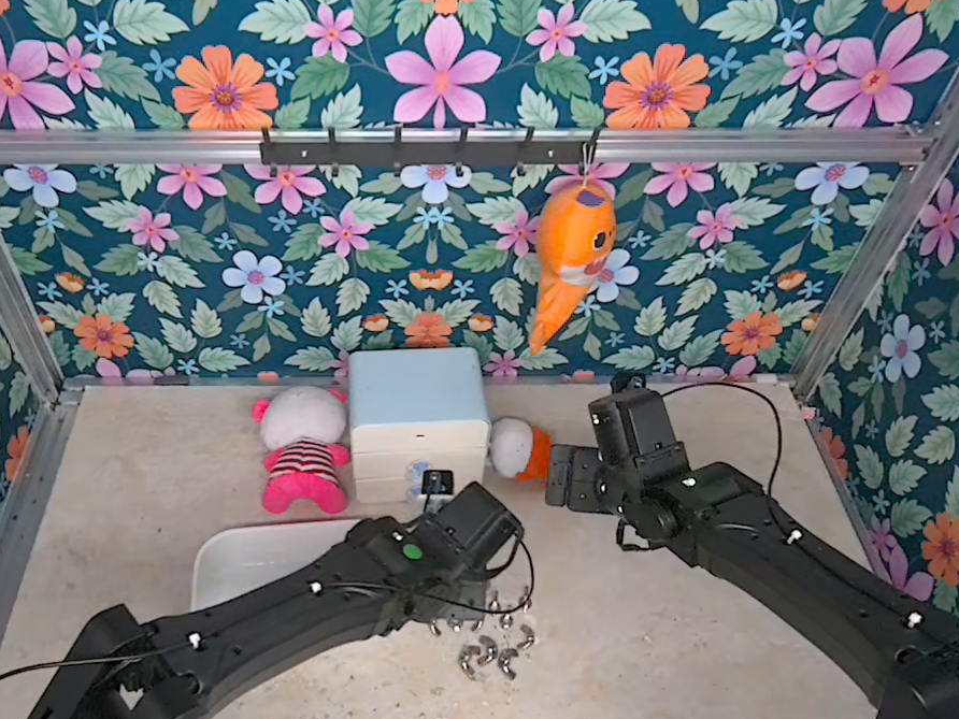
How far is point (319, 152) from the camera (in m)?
0.93
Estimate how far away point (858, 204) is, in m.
1.04
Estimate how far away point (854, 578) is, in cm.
53.2
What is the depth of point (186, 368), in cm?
124.9
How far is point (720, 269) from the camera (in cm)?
111.3
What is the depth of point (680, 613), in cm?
97.8
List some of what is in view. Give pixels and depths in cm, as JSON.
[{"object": "orange hanging fish plush", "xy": [578, 214], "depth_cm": 93.5}, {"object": "black hook rail", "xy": [528, 154], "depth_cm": 93.4}]
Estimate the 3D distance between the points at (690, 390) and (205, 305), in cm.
70.1
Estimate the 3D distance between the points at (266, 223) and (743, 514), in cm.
72.0
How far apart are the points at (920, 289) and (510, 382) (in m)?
0.56
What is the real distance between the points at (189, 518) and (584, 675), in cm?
54.0
